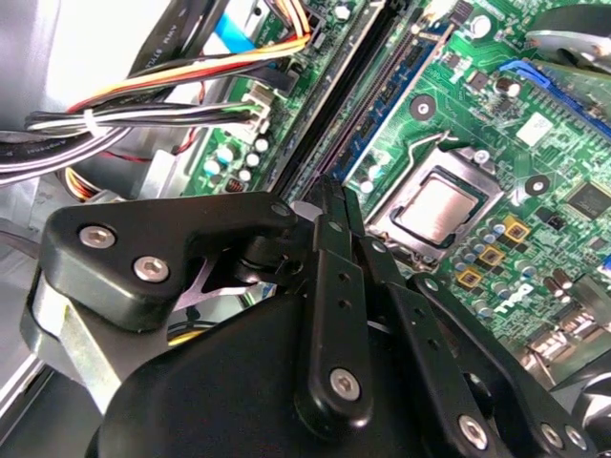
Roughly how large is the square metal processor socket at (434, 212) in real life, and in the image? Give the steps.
Actual size: about 3.1 cm
Edge pixels: (420, 235), (453, 185)
Size in the image = sqrt((453 - 420)^2 + (235 - 185)^2) = 60 px
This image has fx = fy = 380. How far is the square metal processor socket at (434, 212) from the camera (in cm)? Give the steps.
Distance from the camera = focal length * actual size / size in the image = 380 * 3.1 / 60 = 19.6 cm
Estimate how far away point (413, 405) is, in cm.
7.6
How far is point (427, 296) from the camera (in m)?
0.12
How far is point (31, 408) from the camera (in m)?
0.19
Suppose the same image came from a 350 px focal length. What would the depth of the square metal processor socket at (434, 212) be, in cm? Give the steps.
Distance from the camera = focal length * actual size / size in the image = 350 * 3.1 / 60 = 18.1 cm
